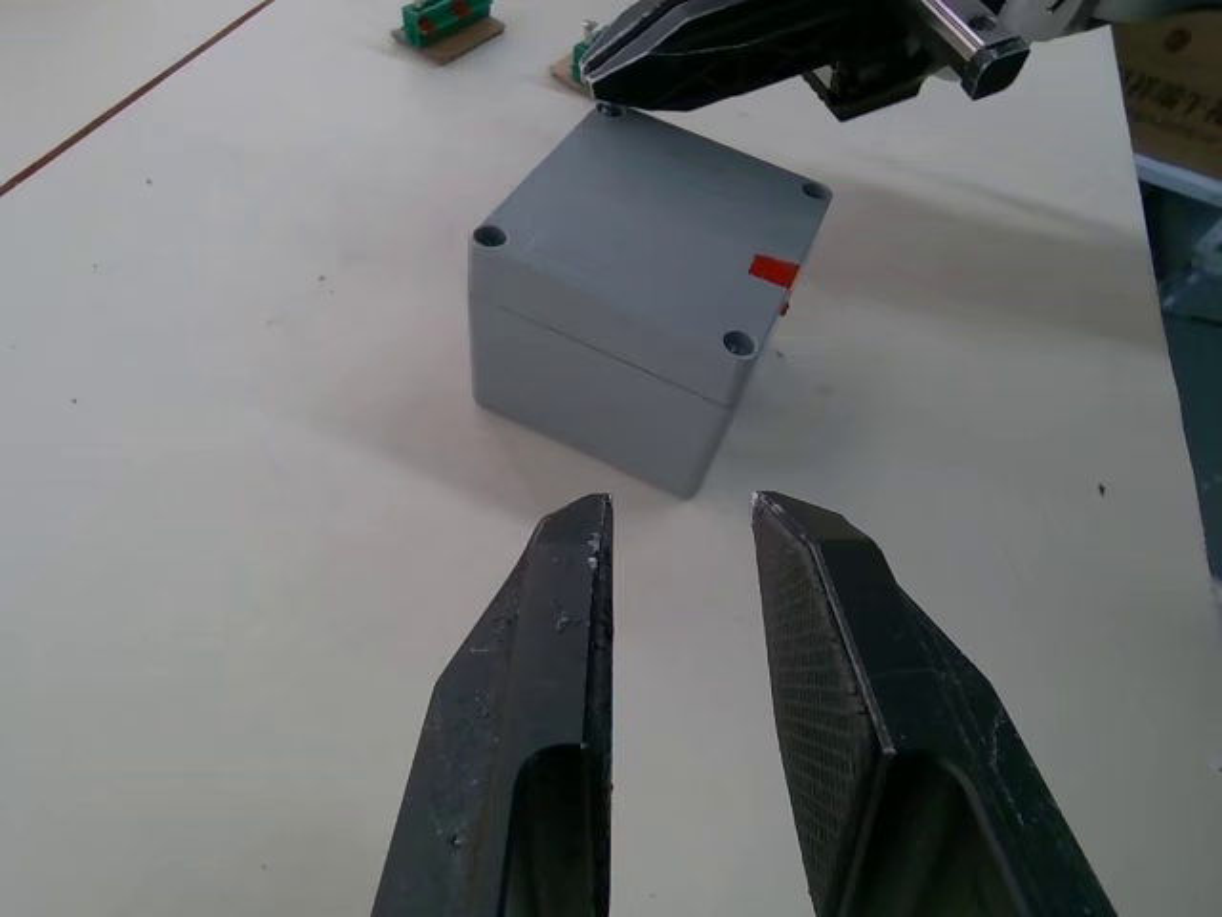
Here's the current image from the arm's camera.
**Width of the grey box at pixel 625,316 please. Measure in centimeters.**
~7.2 centimeters

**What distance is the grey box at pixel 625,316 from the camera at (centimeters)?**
~17.3 centimeters

